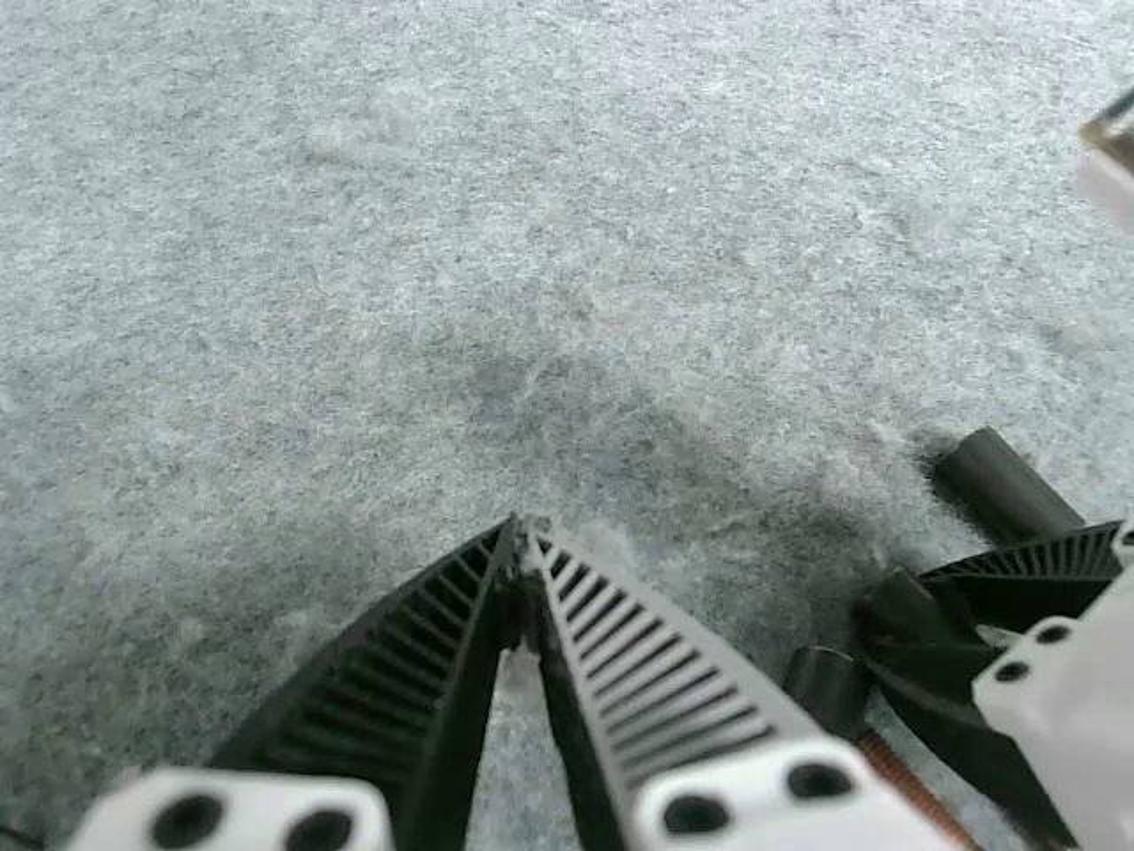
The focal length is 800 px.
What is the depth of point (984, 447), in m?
0.204
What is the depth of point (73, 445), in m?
0.200
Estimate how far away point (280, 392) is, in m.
0.214
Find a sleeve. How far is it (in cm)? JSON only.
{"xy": [1001, 483], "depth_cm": 20.0}
